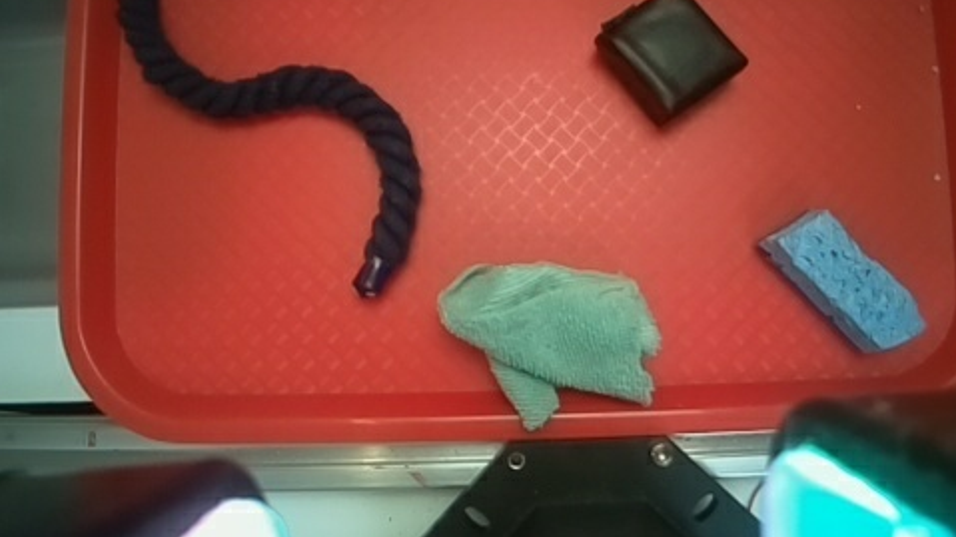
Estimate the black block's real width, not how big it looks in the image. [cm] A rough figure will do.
roughly 4 cm
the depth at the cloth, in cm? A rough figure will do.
roughly 25 cm
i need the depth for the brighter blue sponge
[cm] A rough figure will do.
roughly 27 cm
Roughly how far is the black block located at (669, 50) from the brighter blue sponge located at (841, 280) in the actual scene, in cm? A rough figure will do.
roughly 12 cm
